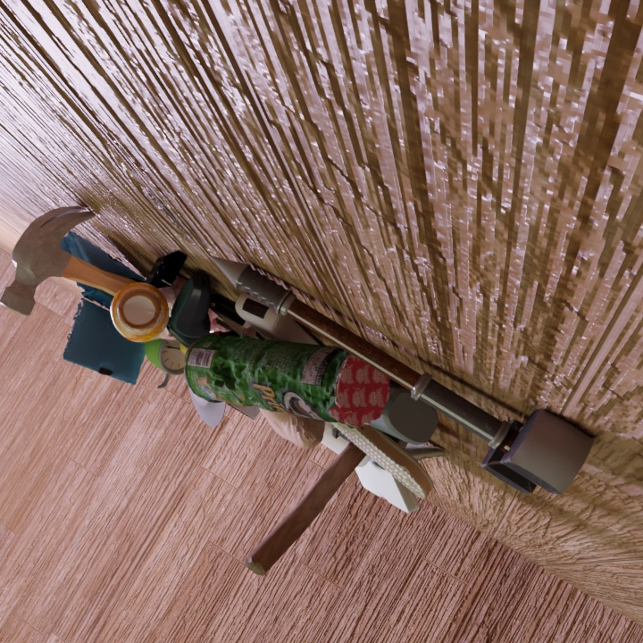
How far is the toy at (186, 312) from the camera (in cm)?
100.7
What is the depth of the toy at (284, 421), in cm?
100.5
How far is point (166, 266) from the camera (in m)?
0.879
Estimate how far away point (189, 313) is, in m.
0.885
